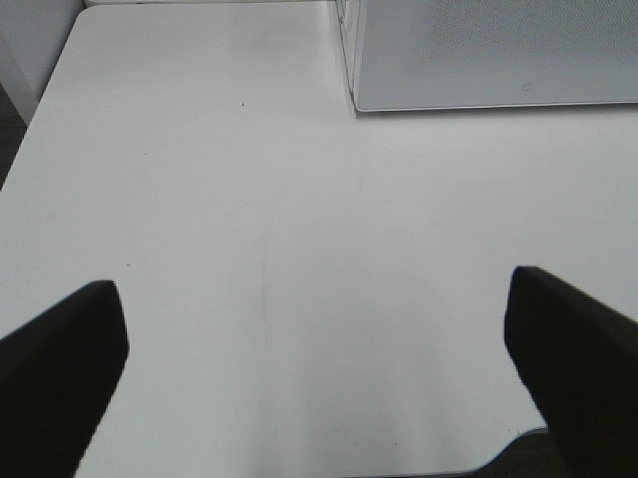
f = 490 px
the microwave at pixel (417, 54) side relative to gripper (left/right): right
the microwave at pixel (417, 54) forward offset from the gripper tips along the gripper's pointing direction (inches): 16
